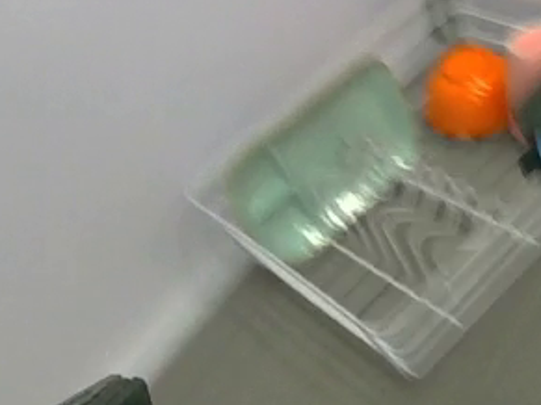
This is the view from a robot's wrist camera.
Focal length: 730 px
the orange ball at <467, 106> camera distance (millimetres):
778
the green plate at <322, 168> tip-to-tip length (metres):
0.220
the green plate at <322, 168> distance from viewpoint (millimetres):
752
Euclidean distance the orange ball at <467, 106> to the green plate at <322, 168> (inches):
6.7
